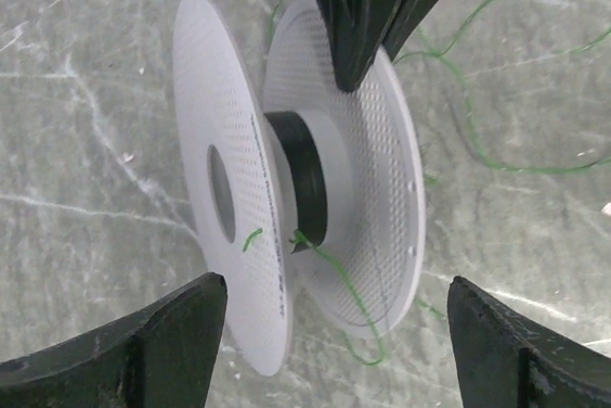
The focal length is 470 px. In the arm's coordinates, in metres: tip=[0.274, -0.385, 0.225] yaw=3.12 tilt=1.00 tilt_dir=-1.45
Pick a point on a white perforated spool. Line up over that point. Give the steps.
White perforated spool: at (219, 116)
Spot straight below the gripper: (378, 280)
Offset right in the picture: about -0.063 m
Offset up in the picture: about 0.071 m
Picture right, in the arm's axes = (cos(yaw), sin(yaw)) = (cos(3.12), sin(3.12)) = (-1.000, 0.022)
Picture up, in the arm's axes = (-sin(yaw), cos(yaw)) = (-0.022, -1.000)
Move = offset right * picture right + offset up * picture up = -0.063 * (-1.000, 0.022) + 0.071 * (-0.022, -1.000) = (0.061, -0.072) m
Goal = tip + move = (0.274, -0.385) + (0.061, -0.072) = (0.335, -0.457) m
Length of the move = sqrt(0.061^2 + (-0.072)^2) = 0.094 m
Lined up already (within 0.02 m)? 0.094 >= 0.02, so no
